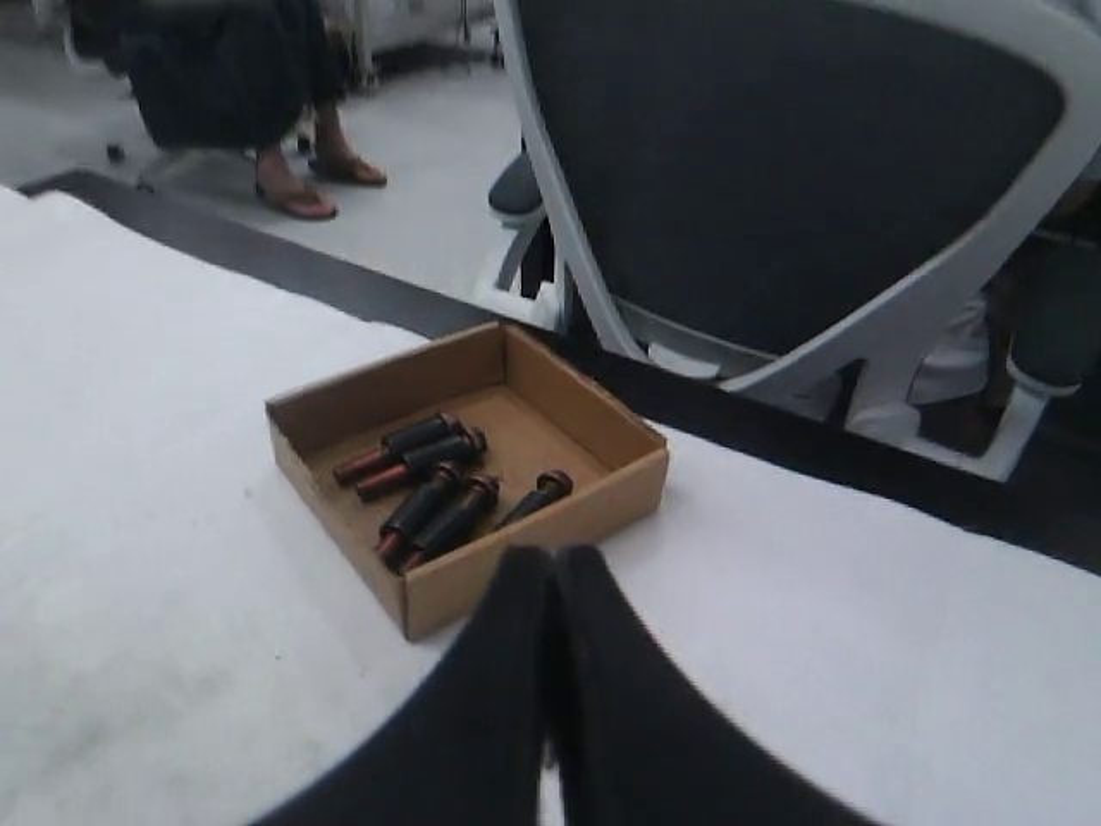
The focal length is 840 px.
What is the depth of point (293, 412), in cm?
44.8
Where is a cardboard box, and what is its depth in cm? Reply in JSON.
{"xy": [544, 417], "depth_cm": 51.6}
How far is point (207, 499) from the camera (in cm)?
44.8
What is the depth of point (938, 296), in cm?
67.9
